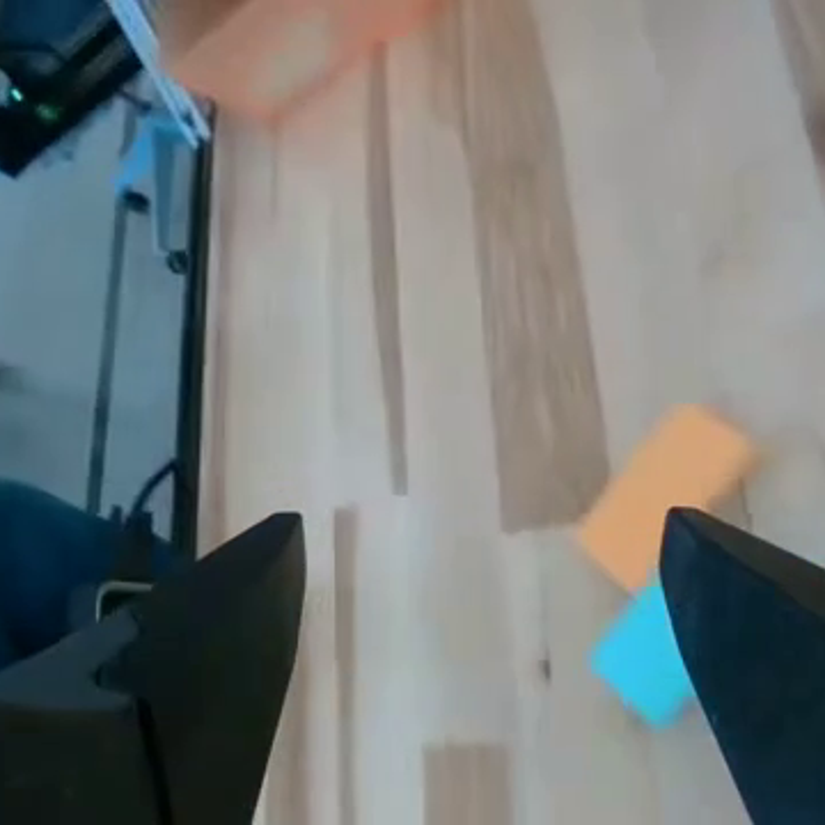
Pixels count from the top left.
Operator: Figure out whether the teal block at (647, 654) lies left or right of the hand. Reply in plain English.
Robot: Right, judging by the image.
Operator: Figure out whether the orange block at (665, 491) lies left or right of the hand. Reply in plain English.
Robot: Right, judging by the image.
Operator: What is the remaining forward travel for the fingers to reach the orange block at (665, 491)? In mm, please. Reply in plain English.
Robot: I'd say 121 millimeters.
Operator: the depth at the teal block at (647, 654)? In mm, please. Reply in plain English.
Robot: About 230 millimeters.
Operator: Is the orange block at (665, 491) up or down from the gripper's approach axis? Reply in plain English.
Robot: Shift down.
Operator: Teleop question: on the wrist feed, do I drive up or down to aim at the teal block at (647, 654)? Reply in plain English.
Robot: Down, as the camera sees it.
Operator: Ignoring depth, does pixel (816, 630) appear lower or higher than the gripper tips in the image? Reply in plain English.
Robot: In the image, pixel (816, 630) appears lower than the gripper tips.
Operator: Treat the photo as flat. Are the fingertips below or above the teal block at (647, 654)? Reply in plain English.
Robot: In the photo, the fingertips are above the teal block at (647, 654).
